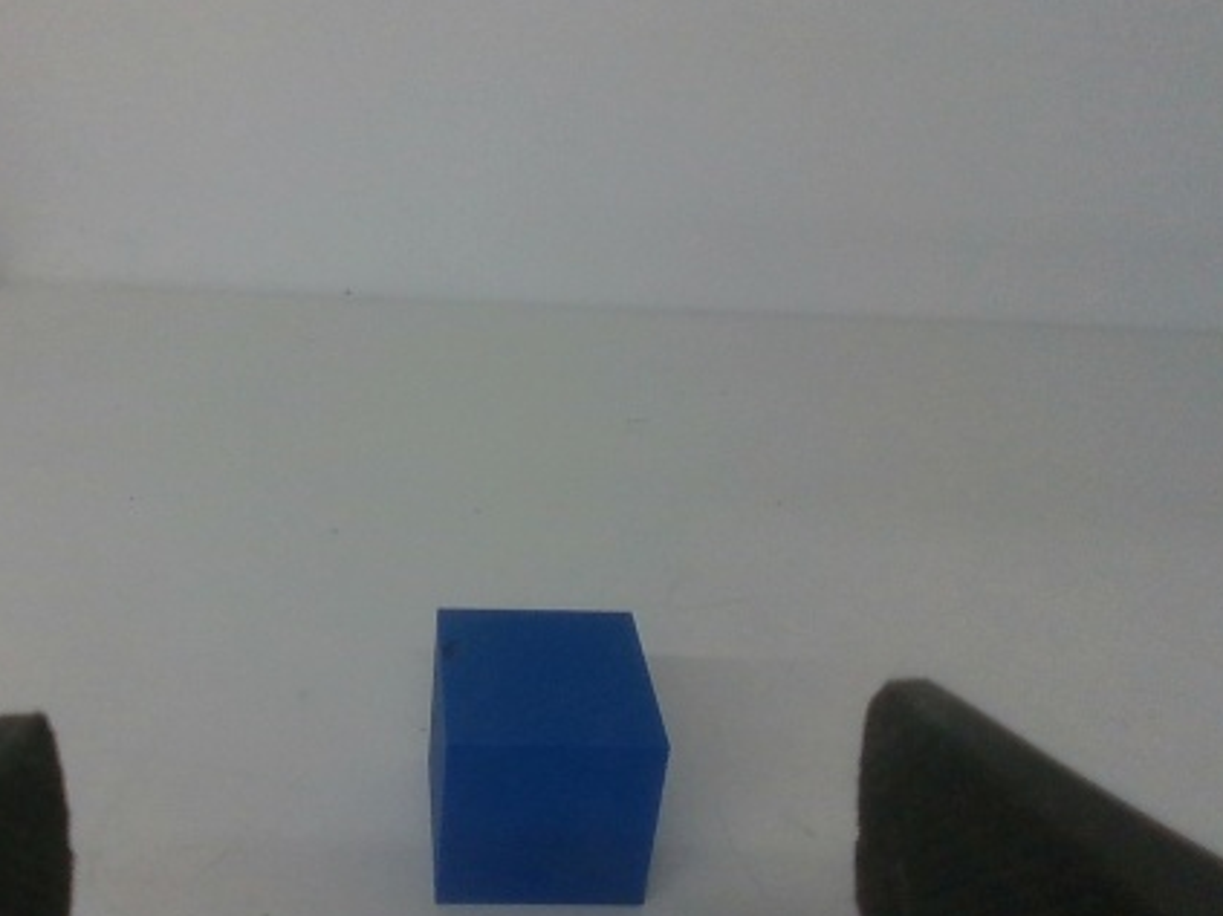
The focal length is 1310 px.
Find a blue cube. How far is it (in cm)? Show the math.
Location: (550, 738)
Edges: (547, 611), (547, 902)
Size in the image = 902 - 611 = 291 px
Physical size ≈ 6.9 cm
Distance from the camera = focal length * physical size / size in the image = 1310 * 6.9 / 291 = 31.1 cm
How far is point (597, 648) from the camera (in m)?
0.317
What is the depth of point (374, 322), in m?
0.624
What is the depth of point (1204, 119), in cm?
58.9
